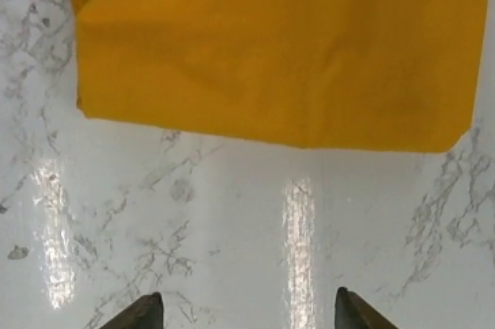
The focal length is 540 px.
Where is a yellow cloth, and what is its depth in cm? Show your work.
Location: (301, 29)
Edge pixels: (76, 32), (482, 32)
Apparent size = 482 - 76 = 406 px
Actual size: about 19.3 cm
Distance = focal length * actual size / apparent size = 540 * 19.3 / 406 = 25.7 cm
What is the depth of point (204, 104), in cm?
25.5
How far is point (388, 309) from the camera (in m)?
0.317
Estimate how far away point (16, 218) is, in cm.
27.9
